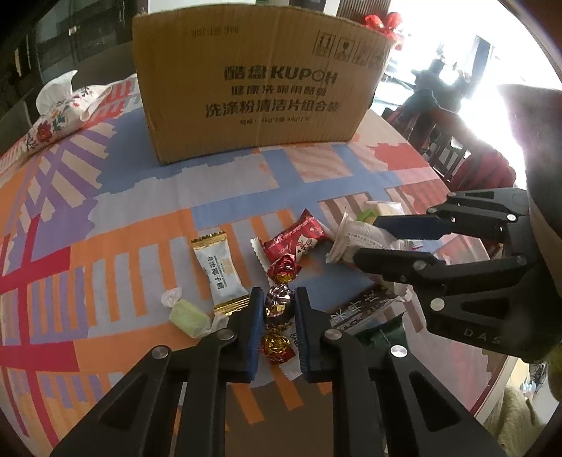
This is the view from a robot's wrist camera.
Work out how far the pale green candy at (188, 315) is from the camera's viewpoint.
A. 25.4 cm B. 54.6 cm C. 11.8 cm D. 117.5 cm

C. 11.8 cm

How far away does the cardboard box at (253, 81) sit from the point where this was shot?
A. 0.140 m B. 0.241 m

A. 0.140 m

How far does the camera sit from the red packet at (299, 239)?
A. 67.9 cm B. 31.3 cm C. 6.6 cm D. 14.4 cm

D. 14.4 cm

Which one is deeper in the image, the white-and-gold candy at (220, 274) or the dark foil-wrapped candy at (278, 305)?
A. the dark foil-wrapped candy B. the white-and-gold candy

B. the white-and-gold candy

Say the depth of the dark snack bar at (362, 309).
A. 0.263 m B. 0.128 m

B. 0.128 m

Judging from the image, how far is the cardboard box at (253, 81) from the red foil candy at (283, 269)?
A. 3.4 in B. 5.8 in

B. 5.8 in

